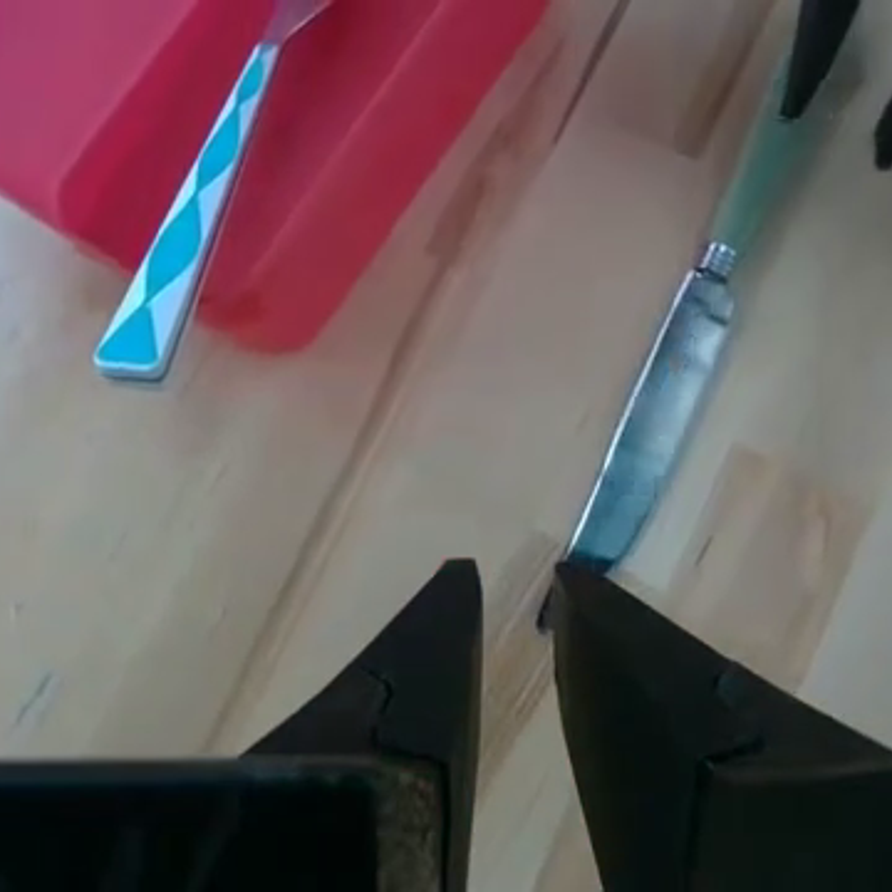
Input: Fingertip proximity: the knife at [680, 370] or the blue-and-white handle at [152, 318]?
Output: blue-and-white handle
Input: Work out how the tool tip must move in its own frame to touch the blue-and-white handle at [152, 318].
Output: left 7.3 cm, up 2.4 cm, forward 7.5 cm
